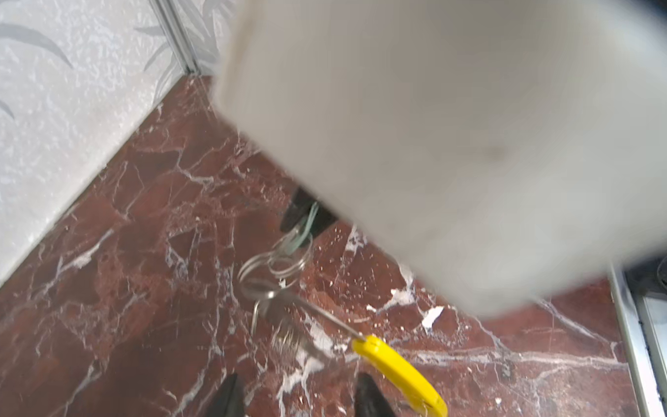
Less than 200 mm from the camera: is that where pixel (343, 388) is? no
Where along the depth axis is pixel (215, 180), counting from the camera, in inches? 19.3 in
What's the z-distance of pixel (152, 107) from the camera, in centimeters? 64.3 cm
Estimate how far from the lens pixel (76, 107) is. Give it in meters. 0.525 m
